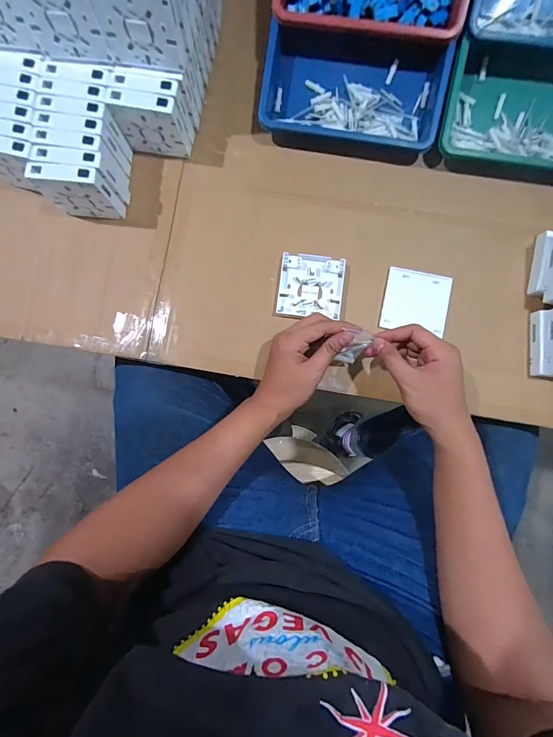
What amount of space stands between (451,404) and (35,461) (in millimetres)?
1352

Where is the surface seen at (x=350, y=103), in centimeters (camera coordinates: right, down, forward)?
(10.3, -37.0, 48.8)

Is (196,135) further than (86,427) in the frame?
No

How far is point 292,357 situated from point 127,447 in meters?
0.265

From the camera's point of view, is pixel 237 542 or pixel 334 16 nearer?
pixel 237 542

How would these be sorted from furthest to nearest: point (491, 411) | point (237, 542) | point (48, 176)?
point (491, 411) > point (48, 176) > point (237, 542)

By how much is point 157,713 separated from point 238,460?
22.1 cm

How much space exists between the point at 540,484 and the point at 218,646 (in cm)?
133.2

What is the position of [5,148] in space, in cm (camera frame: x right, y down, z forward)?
(-33.5, -27.2, 43.1)

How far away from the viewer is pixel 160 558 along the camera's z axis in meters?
0.356

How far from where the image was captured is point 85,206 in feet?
1.574

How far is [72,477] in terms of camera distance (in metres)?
1.169

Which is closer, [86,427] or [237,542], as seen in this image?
[237,542]

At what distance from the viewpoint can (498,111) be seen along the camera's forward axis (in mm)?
477

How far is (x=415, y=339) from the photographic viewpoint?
0.393 m

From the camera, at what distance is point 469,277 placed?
0.510 metres

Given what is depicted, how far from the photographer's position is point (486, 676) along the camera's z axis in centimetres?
32.3

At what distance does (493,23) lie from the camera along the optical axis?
438 mm

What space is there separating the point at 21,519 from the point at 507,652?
4.592ft

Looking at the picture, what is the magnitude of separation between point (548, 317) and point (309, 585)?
0.437 m

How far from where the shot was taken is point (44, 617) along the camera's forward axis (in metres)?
0.281

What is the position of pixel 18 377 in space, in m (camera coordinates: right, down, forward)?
(-0.900, 0.032, 1.217)

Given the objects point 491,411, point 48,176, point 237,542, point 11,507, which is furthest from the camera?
point 11,507
